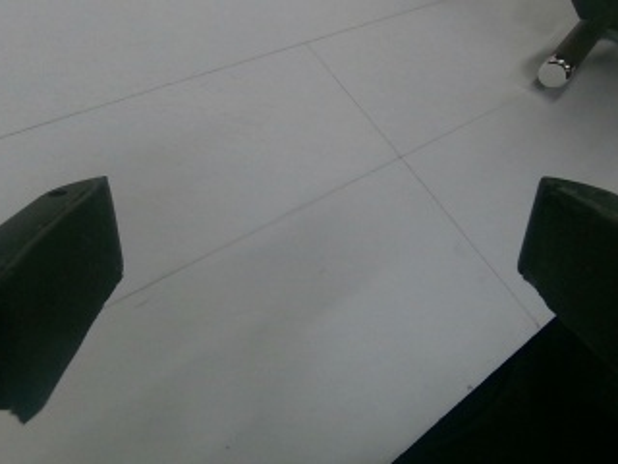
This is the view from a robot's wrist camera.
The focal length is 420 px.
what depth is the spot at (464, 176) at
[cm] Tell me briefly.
Roughly 23.1 cm.
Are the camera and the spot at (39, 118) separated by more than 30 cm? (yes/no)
No.
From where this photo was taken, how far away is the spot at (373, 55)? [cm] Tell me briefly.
Looks like 25.9 cm.
